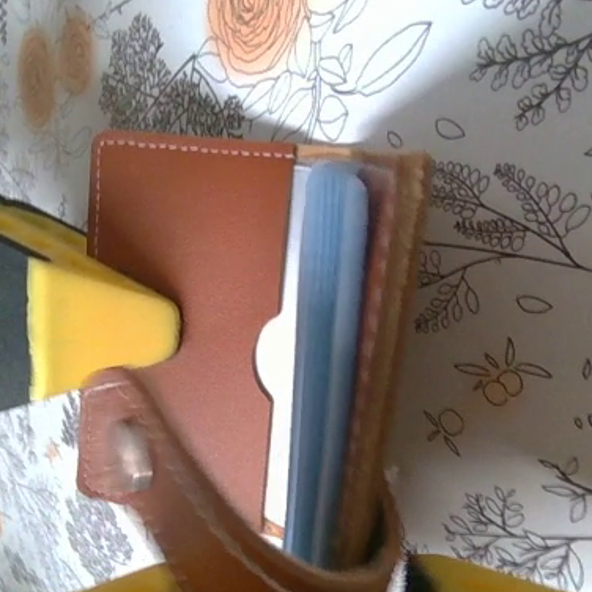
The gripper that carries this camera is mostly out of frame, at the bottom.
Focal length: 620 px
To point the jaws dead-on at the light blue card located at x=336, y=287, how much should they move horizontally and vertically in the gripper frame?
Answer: 0.6 cm to the right, 3.6 cm up
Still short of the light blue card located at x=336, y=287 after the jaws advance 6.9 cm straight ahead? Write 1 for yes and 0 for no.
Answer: 0
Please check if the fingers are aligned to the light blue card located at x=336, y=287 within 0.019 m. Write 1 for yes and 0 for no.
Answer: 0
